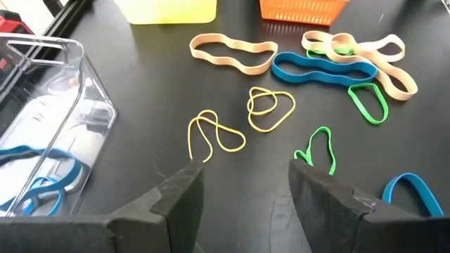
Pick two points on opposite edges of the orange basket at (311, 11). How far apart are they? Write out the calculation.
Actual size ~ 13.1 cm
Edges: (261, 12), (339, 12)
Apparent size = 339 - 261 = 78 px
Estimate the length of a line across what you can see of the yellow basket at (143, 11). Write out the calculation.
Actual size ~ 17.1 cm
Edges: (121, 12), (215, 12)
Apparent size = 215 - 121 = 94 px
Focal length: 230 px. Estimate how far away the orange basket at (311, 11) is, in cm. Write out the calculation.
Distance from the camera = focal length * actual size / apparent size = 230 * 13.1 / 78 = 38.6 cm
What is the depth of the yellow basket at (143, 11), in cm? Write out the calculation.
Distance from the camera = focal length * actual size / apparent size = 230 * 17.1 / 94 = 41.8 cm
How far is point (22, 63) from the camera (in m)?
0.367
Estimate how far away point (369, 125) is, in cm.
30.8
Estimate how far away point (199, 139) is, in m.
0.306
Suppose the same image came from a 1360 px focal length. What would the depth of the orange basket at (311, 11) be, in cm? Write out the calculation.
Distance from the camera = focal length * actual size / apparent size = 1360 * 13.1 / 78 = 228.4 cm
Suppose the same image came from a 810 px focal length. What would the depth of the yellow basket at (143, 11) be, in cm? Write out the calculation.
Distance from the camera = focal length * actual size / apparent size = 810 * 17.1 / 94 = 147.4 cm
